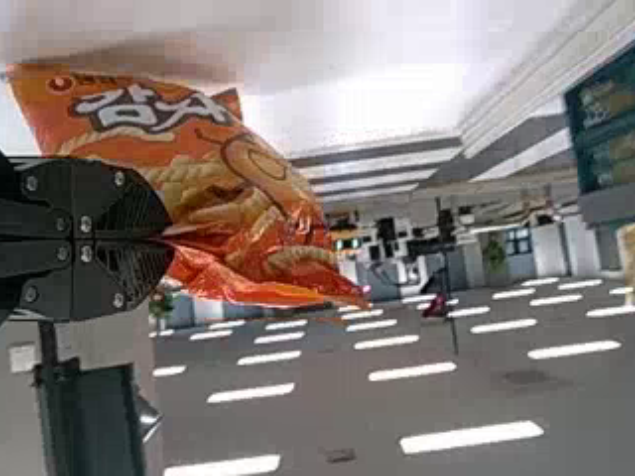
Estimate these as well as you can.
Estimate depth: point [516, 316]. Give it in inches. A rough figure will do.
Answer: approx. 368 inches
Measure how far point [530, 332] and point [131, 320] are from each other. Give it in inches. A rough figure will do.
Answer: approx. 286 inches
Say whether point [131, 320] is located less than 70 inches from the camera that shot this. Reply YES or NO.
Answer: NO
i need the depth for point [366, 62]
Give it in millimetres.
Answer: approx. 361 millimetres
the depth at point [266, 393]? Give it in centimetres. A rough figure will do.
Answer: approx. 604 centimetres
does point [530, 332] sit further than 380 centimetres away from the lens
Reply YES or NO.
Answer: YES
